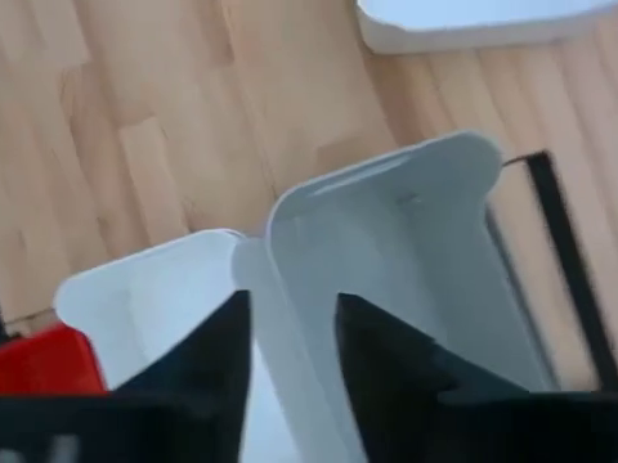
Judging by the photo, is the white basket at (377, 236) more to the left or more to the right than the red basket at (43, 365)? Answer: right
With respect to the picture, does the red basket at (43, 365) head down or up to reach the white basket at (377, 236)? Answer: up
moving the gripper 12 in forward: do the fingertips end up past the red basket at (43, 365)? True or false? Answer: true
